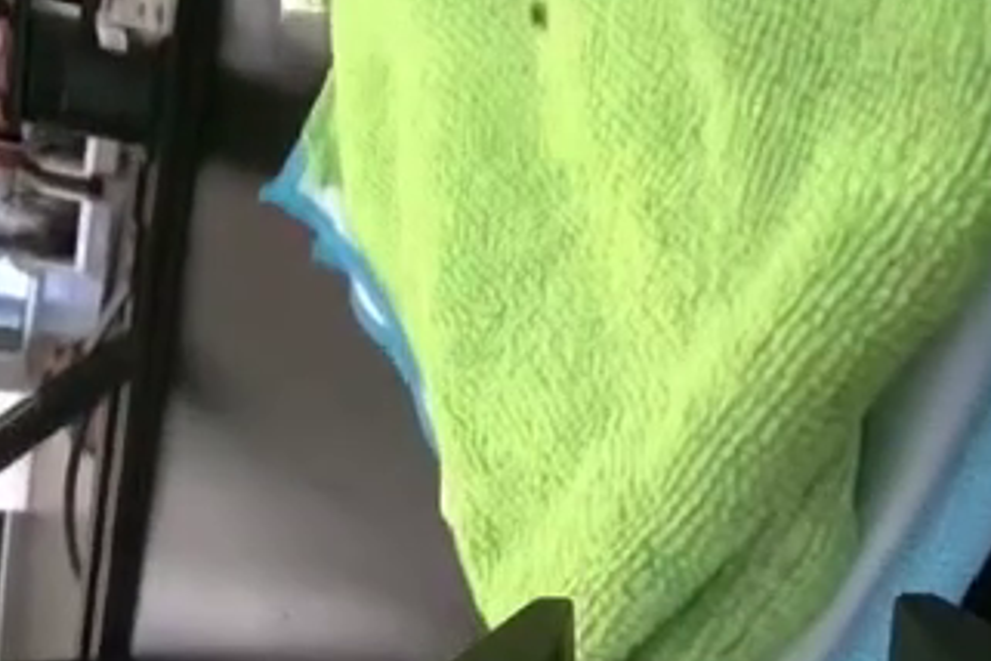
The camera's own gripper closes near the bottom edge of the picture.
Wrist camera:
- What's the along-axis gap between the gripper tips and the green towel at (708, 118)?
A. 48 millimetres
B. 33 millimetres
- B
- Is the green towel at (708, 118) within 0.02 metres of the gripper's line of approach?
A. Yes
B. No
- B
